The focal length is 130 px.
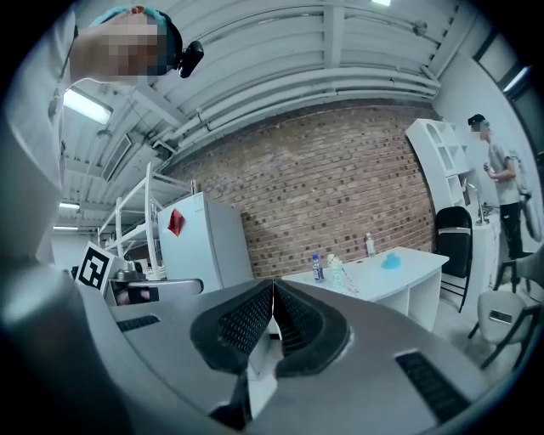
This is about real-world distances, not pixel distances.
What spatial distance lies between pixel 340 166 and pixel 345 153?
0.168 m

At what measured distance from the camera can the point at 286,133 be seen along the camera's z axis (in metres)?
1.268

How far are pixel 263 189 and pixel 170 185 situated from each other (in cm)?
95.4

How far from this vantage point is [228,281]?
761mm

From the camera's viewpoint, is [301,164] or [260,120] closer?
[301,164]

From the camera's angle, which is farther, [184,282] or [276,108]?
[276,108]

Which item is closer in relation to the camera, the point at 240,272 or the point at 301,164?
the point at 240,272

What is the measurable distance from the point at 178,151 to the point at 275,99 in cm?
137.1

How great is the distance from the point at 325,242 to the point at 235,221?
2.722ft

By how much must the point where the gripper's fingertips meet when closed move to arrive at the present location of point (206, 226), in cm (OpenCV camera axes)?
(-38.8, 1.5, 59.6)

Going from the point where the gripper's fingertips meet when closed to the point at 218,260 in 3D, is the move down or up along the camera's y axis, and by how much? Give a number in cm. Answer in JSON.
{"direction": "down", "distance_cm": 22.5}

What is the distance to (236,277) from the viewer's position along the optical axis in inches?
34.30

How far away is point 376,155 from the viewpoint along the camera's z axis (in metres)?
1.045

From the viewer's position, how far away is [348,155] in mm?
1112

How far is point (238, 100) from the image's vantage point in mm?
992

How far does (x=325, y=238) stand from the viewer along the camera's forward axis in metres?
1.108

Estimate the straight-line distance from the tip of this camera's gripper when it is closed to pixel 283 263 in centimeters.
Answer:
114.6

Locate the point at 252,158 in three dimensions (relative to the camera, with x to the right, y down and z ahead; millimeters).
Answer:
(-236, -616, 1330)

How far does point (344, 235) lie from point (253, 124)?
1.593 metres

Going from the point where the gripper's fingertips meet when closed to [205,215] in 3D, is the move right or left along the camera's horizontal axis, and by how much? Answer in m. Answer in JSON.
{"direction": "left", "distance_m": 0.400}

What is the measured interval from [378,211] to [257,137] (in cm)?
149.1

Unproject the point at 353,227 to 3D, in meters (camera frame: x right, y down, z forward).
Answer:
(0.722, 0.114, 1.061)

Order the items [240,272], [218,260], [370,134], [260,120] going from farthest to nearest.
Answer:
[260,120] → [370,134] → [240,272] → [218,260]

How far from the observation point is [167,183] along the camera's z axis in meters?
1.038

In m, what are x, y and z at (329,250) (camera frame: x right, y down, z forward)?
(0.504, 0.321, 1.092)

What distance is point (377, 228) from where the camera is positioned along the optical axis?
39.56 inches

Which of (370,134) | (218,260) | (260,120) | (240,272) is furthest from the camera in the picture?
(260,120)
